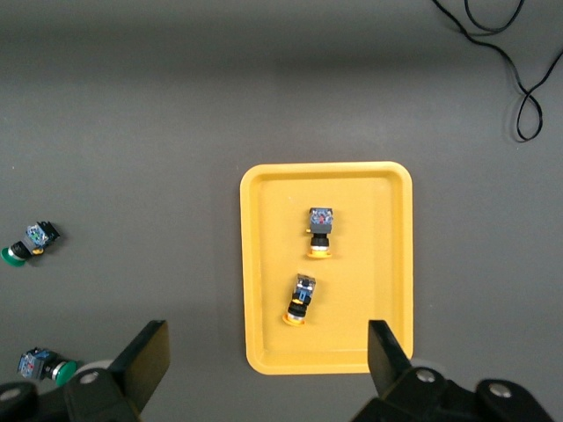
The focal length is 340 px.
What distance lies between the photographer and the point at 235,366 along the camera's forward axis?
1.889 ft

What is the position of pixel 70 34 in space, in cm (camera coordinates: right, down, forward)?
(-35.1, -29.3, 55.5)

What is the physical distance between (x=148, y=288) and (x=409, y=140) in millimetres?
499

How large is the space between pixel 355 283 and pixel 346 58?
36.8 cm

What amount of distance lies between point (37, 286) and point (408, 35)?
0.746 meters

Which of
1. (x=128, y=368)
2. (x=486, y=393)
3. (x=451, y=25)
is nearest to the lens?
(x=486, y=393)

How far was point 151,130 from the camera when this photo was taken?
559 mm

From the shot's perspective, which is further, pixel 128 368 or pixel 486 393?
pixel 128 368

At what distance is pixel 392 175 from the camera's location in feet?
1.764

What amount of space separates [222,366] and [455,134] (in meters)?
0.547

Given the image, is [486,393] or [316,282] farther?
[316,282]

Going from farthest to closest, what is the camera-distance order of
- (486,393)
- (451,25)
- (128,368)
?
(451,25), (128,368), (486,393)

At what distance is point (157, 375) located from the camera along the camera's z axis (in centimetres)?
14.0

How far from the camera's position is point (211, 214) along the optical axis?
564 millimetres

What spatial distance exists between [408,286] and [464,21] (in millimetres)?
435

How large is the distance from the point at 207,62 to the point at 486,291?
23.45 inches

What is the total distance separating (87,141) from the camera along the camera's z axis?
1.845 ft

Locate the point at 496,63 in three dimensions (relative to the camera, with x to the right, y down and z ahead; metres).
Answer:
(0.343, -0.240, 0.543)

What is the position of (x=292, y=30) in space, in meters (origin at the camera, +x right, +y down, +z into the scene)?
(0.014, -0.295, 0.548)

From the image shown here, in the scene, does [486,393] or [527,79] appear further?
[527,79]

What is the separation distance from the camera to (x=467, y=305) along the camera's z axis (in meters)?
0.562

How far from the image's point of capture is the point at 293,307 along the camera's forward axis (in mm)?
534

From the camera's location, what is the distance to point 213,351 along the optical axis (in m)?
0.575
